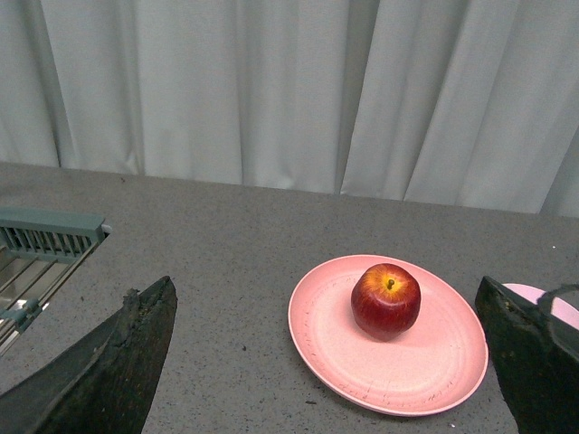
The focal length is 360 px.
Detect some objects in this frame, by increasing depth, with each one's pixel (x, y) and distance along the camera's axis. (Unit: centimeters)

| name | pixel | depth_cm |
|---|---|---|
| red apple | [385, 299] | 39.1 |
| pink plate | [435, 366] | 40.2 |
| pink plate | [561, 309] | 43.7 |
| gray curtain | [475, 103] | 59.6 |
| green dish rack | [40, 250] | 64.8 |

